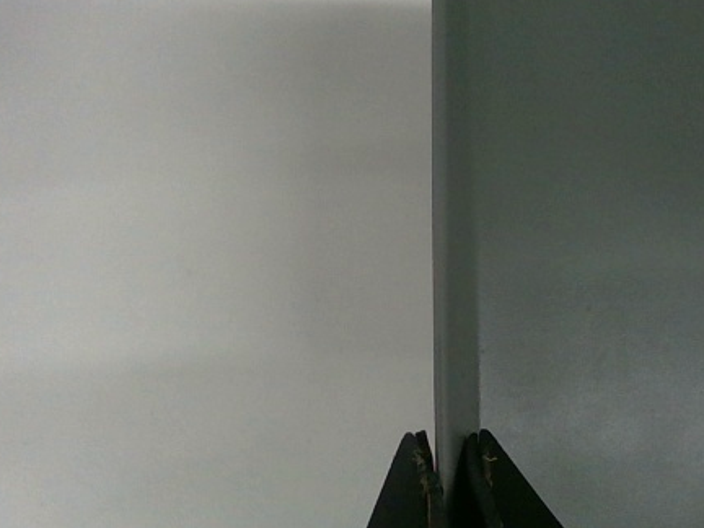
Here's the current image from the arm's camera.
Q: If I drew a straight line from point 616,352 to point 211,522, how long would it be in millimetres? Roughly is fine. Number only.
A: 146
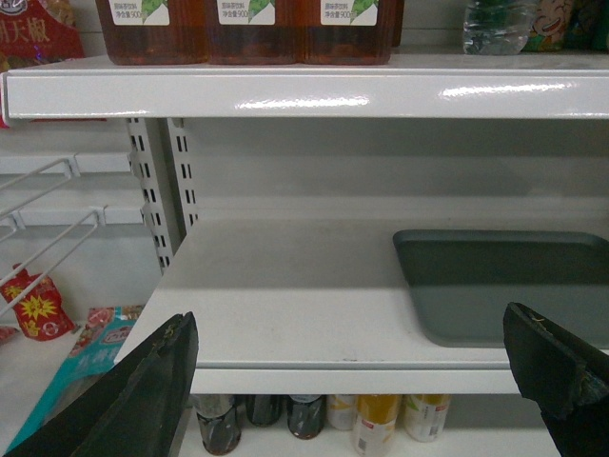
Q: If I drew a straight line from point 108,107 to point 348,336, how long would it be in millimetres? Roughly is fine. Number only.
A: 328
